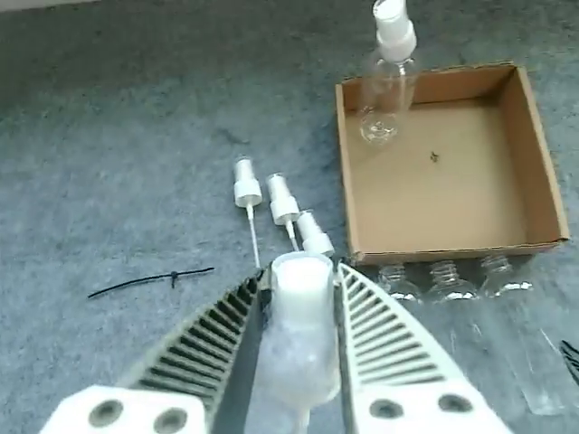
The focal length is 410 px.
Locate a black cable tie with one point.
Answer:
[173,275]

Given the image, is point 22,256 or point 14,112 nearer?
point 22,256

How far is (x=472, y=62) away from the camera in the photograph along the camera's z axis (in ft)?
1.254

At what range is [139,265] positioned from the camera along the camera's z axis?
0.349 metres

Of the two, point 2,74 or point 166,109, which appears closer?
point 166,109

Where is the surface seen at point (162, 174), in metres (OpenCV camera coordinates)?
(-0.116, -0.038, 0.376)

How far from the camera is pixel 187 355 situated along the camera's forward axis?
0.304 ft

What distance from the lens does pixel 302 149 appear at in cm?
37.0

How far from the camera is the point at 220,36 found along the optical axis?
16.53 inches

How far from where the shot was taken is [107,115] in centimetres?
40.2

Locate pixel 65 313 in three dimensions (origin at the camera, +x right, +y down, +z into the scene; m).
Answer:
(-0.186, 0.081, 0.342)

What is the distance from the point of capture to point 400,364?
8.6 centimetres

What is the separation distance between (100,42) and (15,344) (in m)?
0.305

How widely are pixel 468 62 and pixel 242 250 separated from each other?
0.890 ft

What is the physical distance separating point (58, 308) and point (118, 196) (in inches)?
4.20

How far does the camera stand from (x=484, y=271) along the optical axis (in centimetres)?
31.8

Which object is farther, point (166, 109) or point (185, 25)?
point (185, 25)

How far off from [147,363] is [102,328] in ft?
0.920
